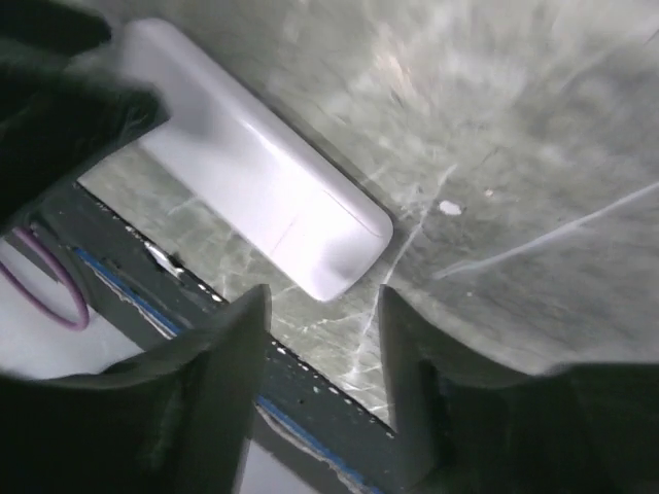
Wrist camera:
Estimate the actual length of the white remote. Report lengths in centimeters.
13.9 centimetres
